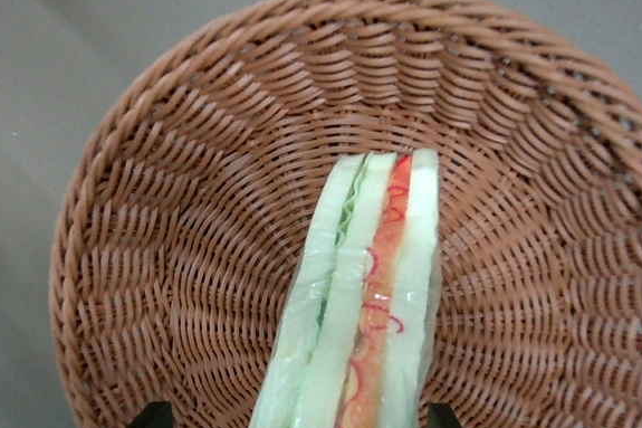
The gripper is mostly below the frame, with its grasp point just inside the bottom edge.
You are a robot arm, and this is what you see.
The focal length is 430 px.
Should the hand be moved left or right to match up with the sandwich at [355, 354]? Right.
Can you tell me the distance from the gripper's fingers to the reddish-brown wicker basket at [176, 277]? 122 millimetres.
